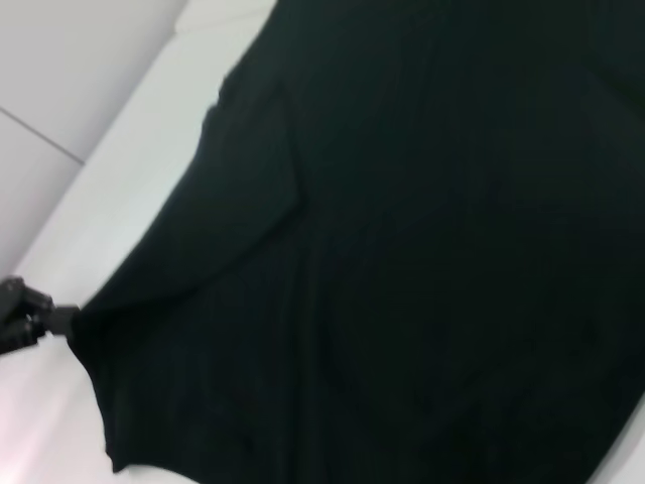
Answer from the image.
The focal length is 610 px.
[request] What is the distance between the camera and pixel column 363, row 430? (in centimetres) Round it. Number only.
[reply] 30
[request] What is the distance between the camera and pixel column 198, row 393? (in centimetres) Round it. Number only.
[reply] 40
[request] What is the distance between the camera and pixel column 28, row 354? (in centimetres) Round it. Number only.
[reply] 59
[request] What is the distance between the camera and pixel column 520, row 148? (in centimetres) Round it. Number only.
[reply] 33
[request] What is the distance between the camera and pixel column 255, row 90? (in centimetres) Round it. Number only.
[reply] 57
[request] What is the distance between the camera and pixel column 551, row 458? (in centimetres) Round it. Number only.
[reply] 24
